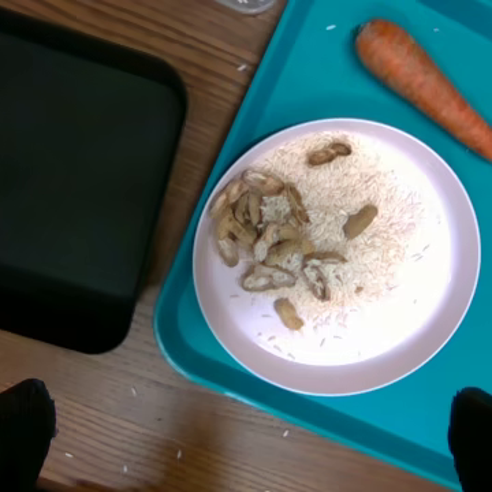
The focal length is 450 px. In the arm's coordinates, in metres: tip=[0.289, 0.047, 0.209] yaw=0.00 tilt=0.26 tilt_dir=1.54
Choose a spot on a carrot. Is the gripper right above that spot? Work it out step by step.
Carrot: pixel (395, 59)
Going straight down, the gripper lands at: (249, 240)
Gap right in the image ≈ 0.084 m
Gap up in the image ≈ 0.108 m
Image right, in the arm's axes = (cos(yaw), sin(yaw)) = (cos(0.00), sin(0.00)) = (1.000, 0.000)
Image up, in the arm's axes = (-sin(yaw), cos(yaw)) = (0.000, 1.000)
Move = gap right × image right + gap up × image up = 0.084 × (1.000, 0.000) + 0.108 × (0.000, 1.000) = (0.084, 0.108) m
New position = tip + move = (0.289, 0.047) + (0.084, 0.108) = (0.373, 0.155) m
Distance to move = √(0.084² + 0.108²) = 0.137 m
Lined up (within 0.02 m)? 0.137 ≥ 0.02, so no
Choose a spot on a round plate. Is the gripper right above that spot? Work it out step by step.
Round plate: pixel (323, 377)
Going straight down, the gripper lands at: (249, 240)
Gap right in the image ≈ 0.053 m
Gap up in the image ≈ -0.101 m
Image right, in the arm's axes = (cos(yaw), sin(yaw)) = (cos(0.00), sin(0.00)) = (1.000, 0.000)
Image up, in the arm's axes = (-sin(yaw), cos(yaw)) = (0.000, 1.000)
Move = gap right × image right + gap up × image up = 0.053 × (1.000, 0.000) + (-0.101) × (0.000, 1.000) = (0.053, -0.101) m
New position = tip + move = (0.289, 0.047) + (0.053, -0.101) = (0.342, -0.054) m
Distance to move = √(0.053² + (-0.101)²) = 0.114 m
Lined up (within 0.02 m)? 0.114 ≥ 0.02, so no
